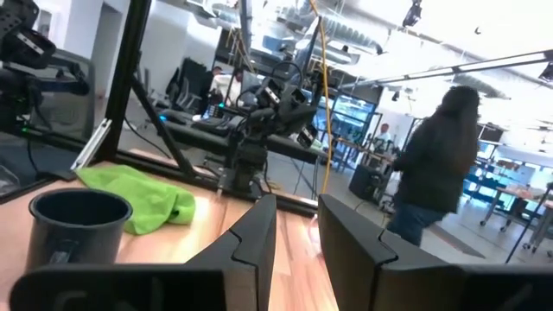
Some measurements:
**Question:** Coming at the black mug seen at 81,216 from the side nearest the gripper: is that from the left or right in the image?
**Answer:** right

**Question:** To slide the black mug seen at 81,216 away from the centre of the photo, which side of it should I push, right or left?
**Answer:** right

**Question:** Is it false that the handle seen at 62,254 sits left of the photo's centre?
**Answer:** no

